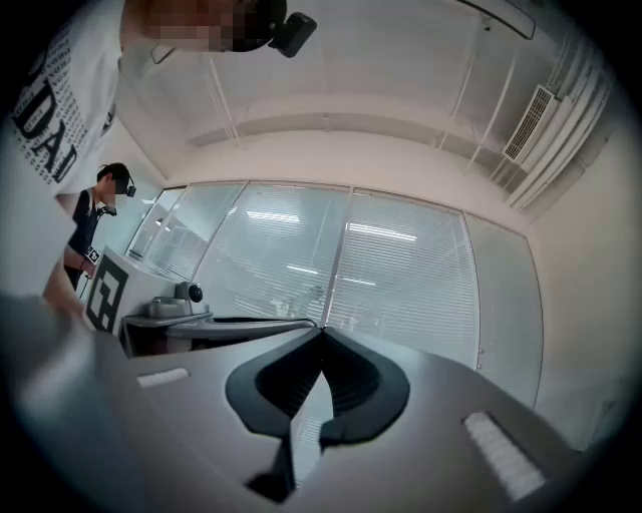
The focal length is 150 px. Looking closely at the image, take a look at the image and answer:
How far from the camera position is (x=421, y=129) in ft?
4.043

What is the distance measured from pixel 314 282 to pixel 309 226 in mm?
373

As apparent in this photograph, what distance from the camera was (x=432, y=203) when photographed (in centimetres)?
102.7

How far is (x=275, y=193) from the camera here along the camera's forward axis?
45.40 inches

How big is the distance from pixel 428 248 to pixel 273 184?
1.298 metres

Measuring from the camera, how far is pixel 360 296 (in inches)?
31.20

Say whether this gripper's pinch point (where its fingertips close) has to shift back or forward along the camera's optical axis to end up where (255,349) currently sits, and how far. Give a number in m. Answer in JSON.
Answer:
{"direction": "back", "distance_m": 0.036}

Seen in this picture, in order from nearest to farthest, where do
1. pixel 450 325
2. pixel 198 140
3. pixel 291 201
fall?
1. pixel 450 325
2. pixel 291 201
3. pixel 198 140

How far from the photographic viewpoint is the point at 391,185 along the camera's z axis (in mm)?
1109

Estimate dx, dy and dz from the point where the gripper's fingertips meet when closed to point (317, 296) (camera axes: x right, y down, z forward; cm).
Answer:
(-1.7, 18.2, 70.2)

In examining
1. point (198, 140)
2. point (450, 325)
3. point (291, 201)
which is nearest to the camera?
point (450, 325)

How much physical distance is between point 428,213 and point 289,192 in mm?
1099

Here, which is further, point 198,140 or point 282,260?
point 198,140

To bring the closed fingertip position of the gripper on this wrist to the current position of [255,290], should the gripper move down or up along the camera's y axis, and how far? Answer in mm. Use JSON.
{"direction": "down", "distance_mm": 168}

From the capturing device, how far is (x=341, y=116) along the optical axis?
1.362m

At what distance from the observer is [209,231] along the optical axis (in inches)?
42.17

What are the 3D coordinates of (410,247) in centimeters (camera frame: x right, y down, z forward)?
(57.2, -3.3, 89.4)

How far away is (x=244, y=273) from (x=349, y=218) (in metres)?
0.775

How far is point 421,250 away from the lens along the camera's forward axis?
883mm

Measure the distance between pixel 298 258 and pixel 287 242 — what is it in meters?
0.133

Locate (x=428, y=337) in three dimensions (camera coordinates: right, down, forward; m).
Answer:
(0.594, 0.469, 0.676)

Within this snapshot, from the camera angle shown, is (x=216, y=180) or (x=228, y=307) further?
(x=216, y=180)

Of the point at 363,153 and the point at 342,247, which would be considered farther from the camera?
the point at 363,153

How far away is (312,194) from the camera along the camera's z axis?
3.660ft

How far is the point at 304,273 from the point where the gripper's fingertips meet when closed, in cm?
76.9

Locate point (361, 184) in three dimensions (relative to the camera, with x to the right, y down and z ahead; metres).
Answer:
(0.316, -0.544, 1.126)

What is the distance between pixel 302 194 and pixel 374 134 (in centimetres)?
126.8
